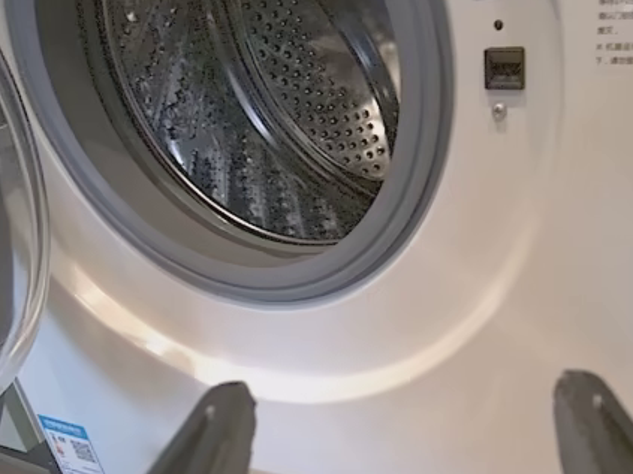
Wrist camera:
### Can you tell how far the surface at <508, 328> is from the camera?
17.1 in

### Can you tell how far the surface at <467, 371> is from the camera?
18.2 in

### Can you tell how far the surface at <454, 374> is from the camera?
18.5 in

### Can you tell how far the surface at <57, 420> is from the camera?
29.3 in

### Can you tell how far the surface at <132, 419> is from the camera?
26.6 in

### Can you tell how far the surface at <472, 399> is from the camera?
18.6 in

